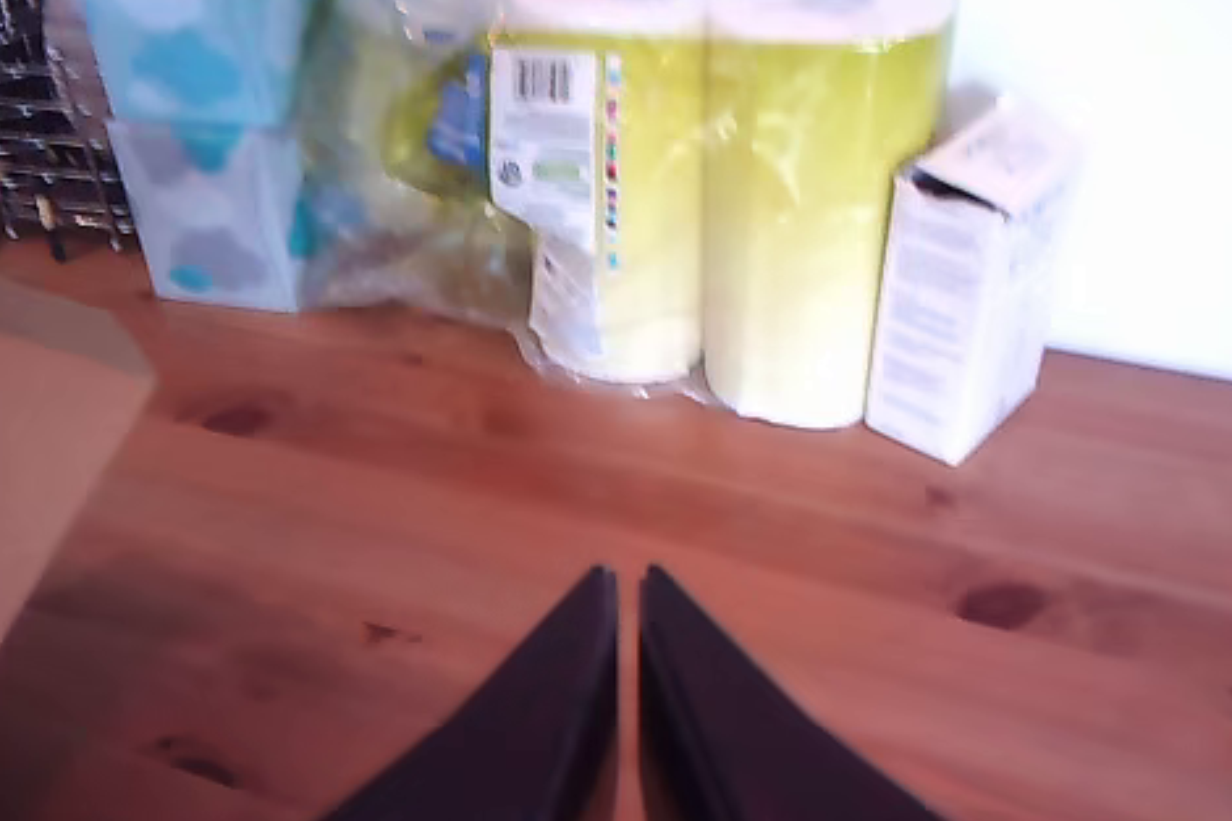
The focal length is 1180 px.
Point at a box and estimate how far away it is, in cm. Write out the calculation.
Position in the image: (976, 203)
Endpoints: (935, 458), (999, 104)
Apparent span = √((999 − 935)² + (458 − 104)²) = 360 px
True span ≈ 18.2 cm
Distance from the camera = focal length × true span ÷ apparent span = 1180 × 18.2 ÷ 360 = 59.7 cm
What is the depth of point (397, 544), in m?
0.575
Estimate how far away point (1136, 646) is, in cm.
50.9
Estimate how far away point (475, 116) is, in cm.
60.7
